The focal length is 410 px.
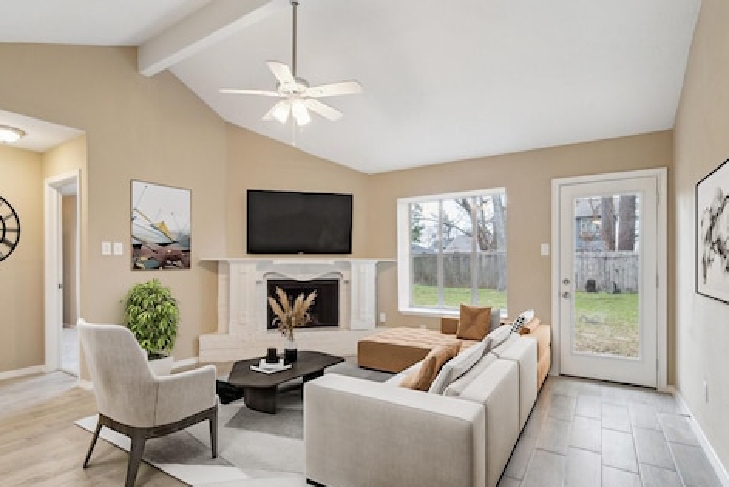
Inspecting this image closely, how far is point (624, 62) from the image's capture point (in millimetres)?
3342

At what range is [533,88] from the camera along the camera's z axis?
12.3ft

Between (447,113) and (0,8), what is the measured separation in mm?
3686

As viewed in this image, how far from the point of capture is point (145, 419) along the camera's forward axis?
2127mm

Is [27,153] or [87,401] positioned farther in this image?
[27,153]

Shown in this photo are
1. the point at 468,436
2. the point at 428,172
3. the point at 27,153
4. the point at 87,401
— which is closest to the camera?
the point at 468,436

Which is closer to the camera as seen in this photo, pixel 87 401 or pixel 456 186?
pixel 87 401

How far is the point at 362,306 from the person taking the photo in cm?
551

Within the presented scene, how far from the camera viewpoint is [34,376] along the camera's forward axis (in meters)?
4.05

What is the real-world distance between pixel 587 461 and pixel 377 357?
7.17ft

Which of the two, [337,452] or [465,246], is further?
[465,246]

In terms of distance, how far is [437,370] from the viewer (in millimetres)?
2383

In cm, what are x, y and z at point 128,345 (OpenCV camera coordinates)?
(-128, 56, 209)

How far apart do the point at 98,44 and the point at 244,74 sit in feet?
4.47

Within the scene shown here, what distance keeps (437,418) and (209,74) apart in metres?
4.17

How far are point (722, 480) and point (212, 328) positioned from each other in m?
4.65

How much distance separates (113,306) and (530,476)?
12.7 ft

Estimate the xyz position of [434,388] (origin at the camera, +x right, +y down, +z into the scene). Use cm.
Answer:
(35, 75, 207)

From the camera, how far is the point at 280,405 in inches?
130

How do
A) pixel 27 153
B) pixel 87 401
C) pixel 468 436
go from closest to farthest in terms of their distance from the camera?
pixel 468 436 → pixel 87 401 → pixel 27 153

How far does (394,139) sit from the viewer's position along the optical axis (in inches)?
196

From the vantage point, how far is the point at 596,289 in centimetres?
431

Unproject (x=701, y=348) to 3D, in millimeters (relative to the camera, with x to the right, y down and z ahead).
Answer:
(2333, 743, 2917)
